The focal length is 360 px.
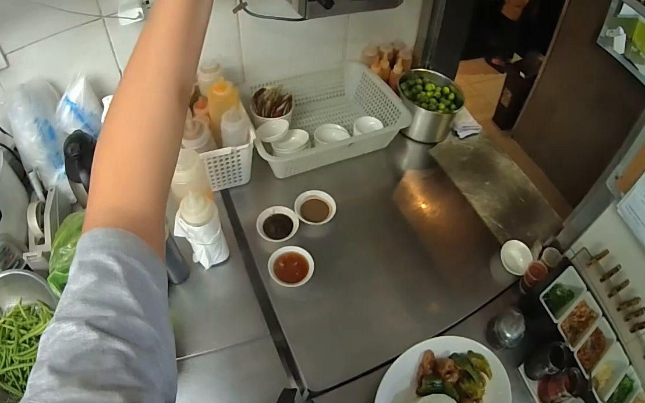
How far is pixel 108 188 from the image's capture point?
26.0 cm

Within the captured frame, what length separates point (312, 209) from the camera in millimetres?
767

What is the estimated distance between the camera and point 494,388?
1.770 ft

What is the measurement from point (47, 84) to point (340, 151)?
2.334 feet

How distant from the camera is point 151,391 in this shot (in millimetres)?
193

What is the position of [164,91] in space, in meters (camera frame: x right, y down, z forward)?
(-0.128, -0.089, 0.262)

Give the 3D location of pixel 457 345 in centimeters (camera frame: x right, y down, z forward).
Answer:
(25.3, 26.5, 58.7)

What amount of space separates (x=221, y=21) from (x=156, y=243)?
62.7 centimetres

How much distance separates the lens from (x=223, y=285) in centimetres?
68.1

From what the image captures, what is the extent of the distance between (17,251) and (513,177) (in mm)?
1212

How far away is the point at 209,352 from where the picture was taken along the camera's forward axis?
58.9 centimetres

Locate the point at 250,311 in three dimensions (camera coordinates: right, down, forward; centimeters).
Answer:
(-13.0, 21.0, 64.4)

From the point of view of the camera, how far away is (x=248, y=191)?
839 millimetres

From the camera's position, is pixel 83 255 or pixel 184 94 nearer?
pixel 83 255

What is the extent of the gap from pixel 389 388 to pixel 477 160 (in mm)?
635

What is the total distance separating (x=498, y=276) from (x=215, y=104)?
2.389 feet

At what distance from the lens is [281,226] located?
74.4 cm

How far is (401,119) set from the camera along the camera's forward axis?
86.9 centimetres

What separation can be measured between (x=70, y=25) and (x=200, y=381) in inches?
29.81
